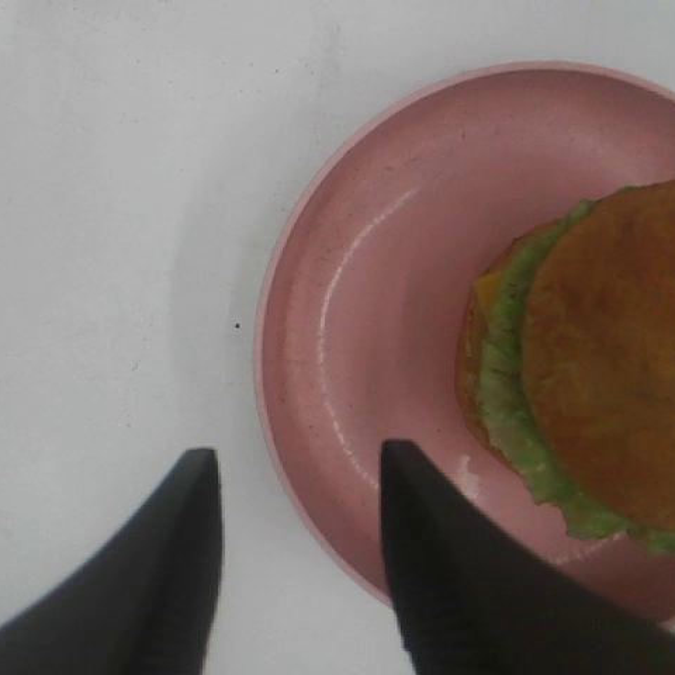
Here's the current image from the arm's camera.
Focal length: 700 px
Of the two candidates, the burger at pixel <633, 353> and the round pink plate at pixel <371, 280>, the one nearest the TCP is the burger.
